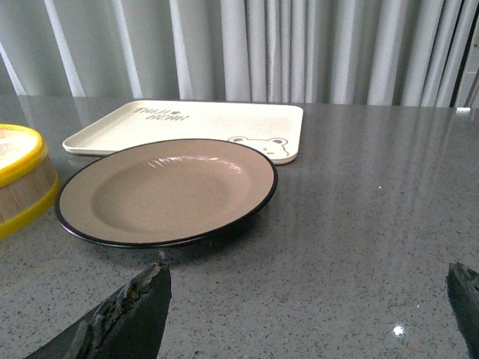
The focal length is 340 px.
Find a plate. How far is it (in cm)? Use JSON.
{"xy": [169, 191], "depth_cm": 39.6}
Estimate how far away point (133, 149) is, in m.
0.434
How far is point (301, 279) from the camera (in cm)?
30.6
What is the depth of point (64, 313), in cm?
27.1
